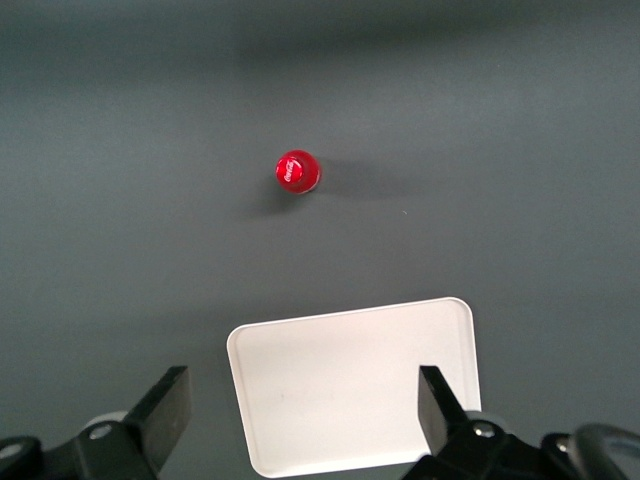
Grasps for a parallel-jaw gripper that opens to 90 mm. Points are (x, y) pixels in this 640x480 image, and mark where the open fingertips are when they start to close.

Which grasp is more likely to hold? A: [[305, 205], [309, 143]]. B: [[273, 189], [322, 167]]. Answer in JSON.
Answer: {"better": "B", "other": "slips"}

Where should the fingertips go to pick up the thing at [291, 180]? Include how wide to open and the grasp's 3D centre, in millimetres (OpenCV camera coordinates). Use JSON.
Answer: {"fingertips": [[290, 200], [305, 146]], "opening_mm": 67, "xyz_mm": [-32, -81, 464]}

